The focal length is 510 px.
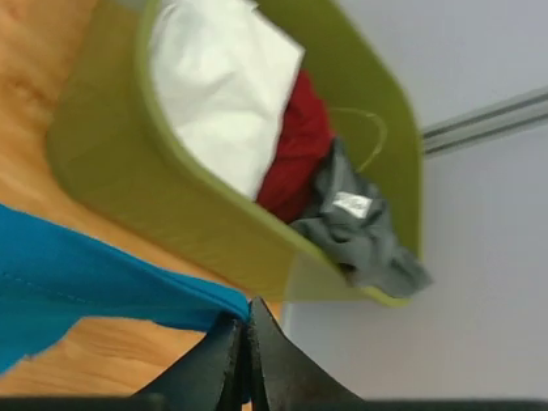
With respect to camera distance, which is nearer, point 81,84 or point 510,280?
point 81,84

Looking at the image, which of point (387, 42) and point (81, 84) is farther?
point (387, 42)

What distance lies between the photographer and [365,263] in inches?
15.15

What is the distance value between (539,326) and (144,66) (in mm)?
426

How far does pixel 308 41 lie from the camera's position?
1.828ft

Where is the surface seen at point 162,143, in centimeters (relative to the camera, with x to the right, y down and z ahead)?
(-6.7, -3.7, 30.6)

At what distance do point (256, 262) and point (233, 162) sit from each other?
9.4 centimetres

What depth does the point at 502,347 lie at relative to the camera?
49.6 cm

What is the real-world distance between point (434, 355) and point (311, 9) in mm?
379

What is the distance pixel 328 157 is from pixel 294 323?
247 millimetres

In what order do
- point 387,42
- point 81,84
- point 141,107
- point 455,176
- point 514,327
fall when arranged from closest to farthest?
point 141,107 → point 81,84 → point 514,327 → point 387,42 → point 455,176

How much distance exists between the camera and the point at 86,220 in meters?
0.43

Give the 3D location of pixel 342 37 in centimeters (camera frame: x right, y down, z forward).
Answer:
(7.1, -17.6, 55.2)

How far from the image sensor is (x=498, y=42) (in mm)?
542

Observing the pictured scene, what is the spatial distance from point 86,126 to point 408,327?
40.2cm

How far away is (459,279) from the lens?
560 mm

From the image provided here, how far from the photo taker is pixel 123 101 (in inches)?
12.56

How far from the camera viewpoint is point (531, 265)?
1.707 ft

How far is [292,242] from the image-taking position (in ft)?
1.24

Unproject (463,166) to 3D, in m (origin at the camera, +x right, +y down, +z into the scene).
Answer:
(0.230, -0.046, 0.630)

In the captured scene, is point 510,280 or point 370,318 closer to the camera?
point 510,280

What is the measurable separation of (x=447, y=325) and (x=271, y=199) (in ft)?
0.76

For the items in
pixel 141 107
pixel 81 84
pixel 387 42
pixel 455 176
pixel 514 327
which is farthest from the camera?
pixel 455 176
